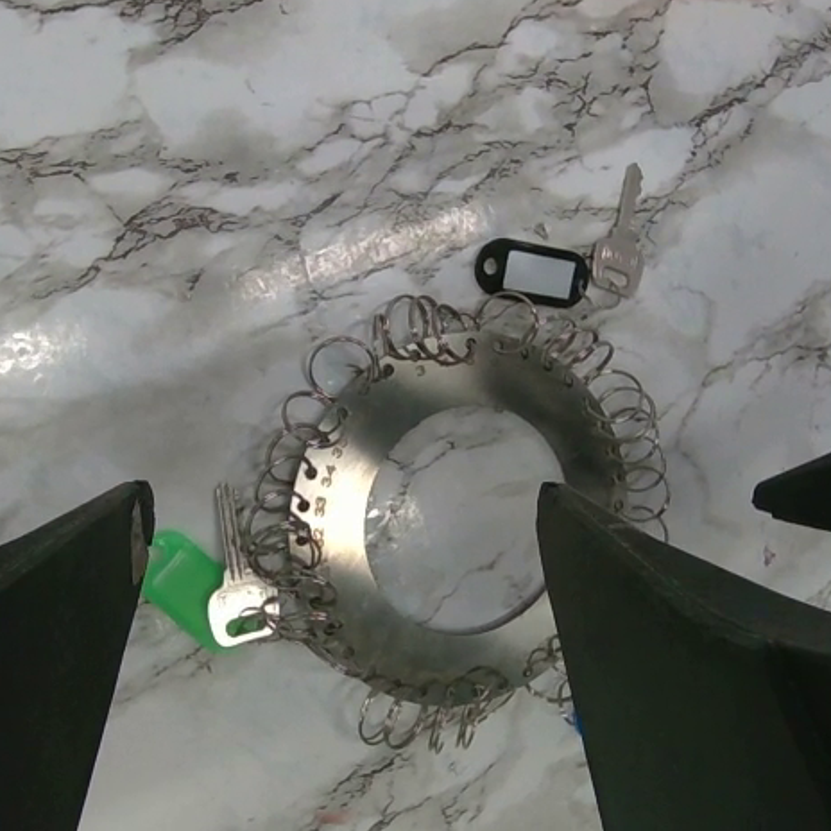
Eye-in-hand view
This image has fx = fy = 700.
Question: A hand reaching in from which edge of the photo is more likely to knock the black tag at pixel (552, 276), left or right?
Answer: right

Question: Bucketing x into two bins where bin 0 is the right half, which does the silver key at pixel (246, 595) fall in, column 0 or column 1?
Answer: column 1

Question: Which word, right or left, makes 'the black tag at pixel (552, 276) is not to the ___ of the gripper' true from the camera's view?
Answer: left

